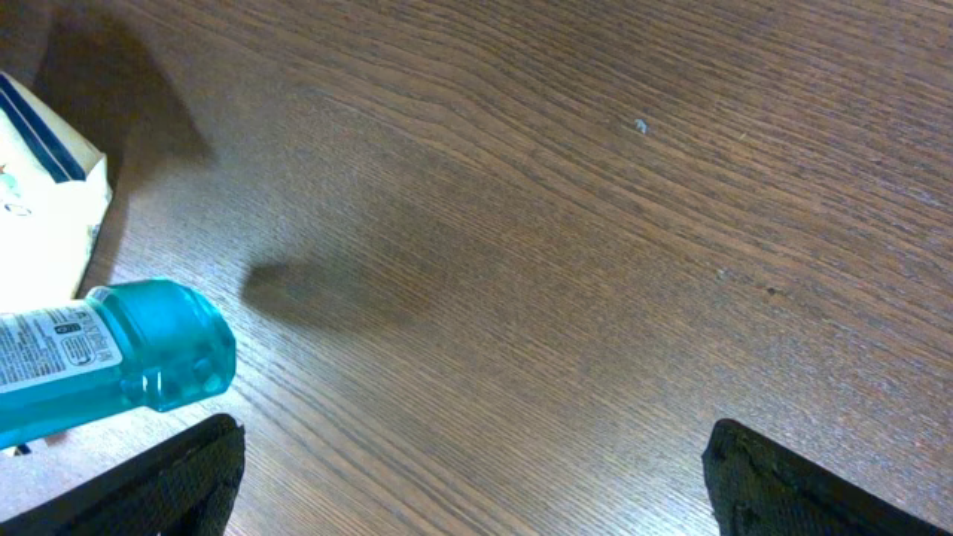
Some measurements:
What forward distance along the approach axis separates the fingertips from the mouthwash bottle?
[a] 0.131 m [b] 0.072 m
b
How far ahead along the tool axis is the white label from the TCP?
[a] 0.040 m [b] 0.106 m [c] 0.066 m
c
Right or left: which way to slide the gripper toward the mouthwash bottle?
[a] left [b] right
a
